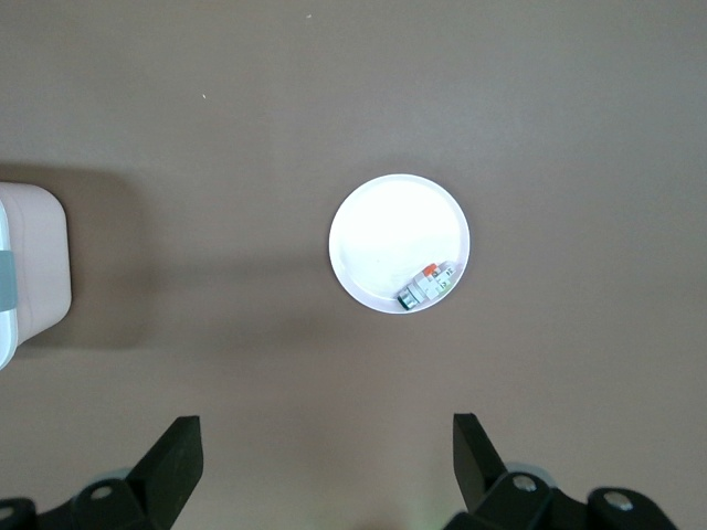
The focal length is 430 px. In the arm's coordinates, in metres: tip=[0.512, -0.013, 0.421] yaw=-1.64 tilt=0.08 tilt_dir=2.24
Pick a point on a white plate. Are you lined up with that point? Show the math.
White plate: pixel (399, 225)
Where the gripper would land: (362, 258)
Error right in the image ≈ 0.050 m
Error up in the image ≈ 0.044 m
Image right, in the arm's axes = (cos(yaw), sin(yaw)) = (cos(-1.64), sin(-1.64)) = (-0.069, -0.998)
Image up, in the arm's axes = (-sin(yaw), cos(yaw)) = (0.998, -0.069)
Move = error right * image right + error up * image up = 0.050 * (-0.069, -0.998) + 0.044 * (0.998, -0.069) = (0.040, -0.053) m
Target = tip + move = (0.512, -0.013) + (0.040, -0.053) = (0.552, -0.066) m
Distance to move = sqrt(0.040^2 + (-0.053)^2) = 0.066 m
Lined up (within 0.02 m)? 0.066 >= 0.02, so no
